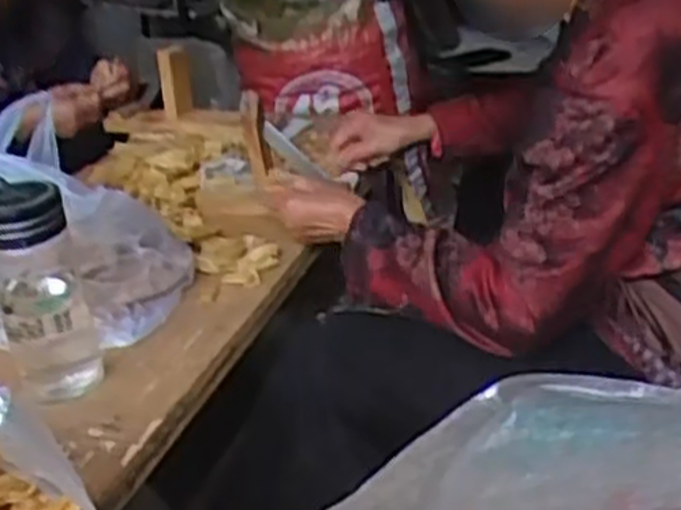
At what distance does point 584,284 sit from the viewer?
83.3 centimetres

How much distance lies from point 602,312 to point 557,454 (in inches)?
7.34

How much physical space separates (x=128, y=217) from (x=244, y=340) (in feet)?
0.53

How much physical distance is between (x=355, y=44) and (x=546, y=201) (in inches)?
38.25

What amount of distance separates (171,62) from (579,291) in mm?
761

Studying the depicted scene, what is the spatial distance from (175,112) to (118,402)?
27.19 inches

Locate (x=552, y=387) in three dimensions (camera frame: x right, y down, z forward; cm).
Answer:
(18.7, 11.8, 83.8)

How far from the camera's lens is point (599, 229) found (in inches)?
30.96

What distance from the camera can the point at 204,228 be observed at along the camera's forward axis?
1095mm

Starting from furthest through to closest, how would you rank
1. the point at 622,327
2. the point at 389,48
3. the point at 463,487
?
the point at 389,48, the point at 622,327, the point at 463,487

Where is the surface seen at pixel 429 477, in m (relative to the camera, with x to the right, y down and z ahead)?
(0.079, 0.200, 0.854)

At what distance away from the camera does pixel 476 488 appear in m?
0.76

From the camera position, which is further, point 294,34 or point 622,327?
point 294,34

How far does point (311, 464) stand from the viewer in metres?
0.89

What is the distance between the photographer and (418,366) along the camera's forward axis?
87.9 centimetres

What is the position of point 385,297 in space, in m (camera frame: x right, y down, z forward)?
(0.044, 0.042, 0.929)

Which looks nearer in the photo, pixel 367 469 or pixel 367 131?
pixel 367 469

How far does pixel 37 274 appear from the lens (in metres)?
0.81

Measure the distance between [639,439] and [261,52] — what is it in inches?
49.01

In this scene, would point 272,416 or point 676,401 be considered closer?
point 676,401

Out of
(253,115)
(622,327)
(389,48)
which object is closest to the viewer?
(622,327)

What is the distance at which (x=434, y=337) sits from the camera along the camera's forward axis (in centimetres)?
89.6

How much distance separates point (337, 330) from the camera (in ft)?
2.91
